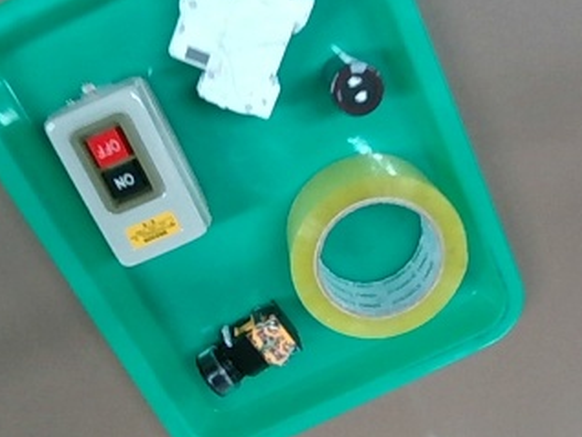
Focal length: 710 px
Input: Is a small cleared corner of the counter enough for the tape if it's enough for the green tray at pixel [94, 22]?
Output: yes
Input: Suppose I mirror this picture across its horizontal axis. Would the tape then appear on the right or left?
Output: right
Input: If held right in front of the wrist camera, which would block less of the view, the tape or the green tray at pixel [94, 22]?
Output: the tape
